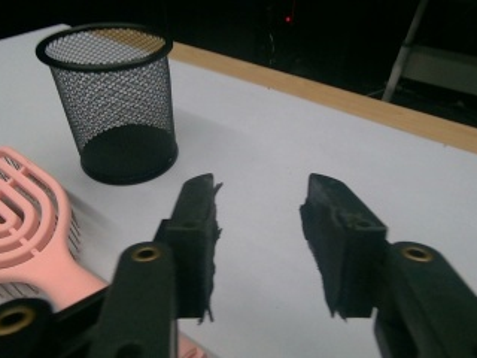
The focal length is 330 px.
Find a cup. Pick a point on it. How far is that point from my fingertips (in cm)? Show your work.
Where the fingertips would meet: pixel (258, 197), depth ≈ 11.2 cm
Cup: pixel (109, 91), depth ≈ 21.0 cm
Forward = object depth − fingertip depth = 21.0 − 11.2 = 9.8 cm
Right of the fingertips ≈ -8.9 cm
Down from the fingertips ≈ -6.3 cm
Total distance = √(forward² + right² + down²) = √(9.8² + (-8.9)² + (-6.3)²) = 14.7 cm
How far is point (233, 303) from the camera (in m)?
0.18
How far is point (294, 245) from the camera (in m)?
0.22
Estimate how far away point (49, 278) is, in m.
0.17
